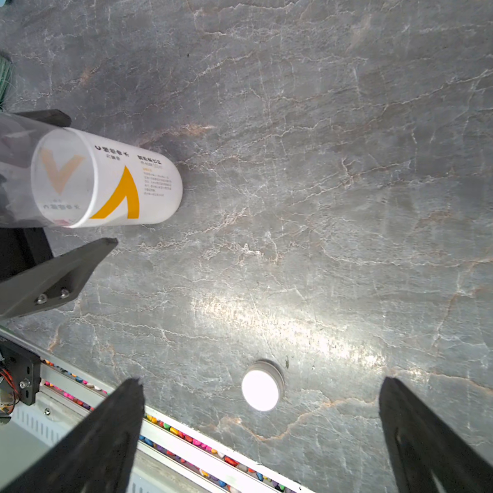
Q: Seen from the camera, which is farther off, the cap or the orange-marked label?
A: The cap
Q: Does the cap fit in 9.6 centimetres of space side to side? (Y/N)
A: Y
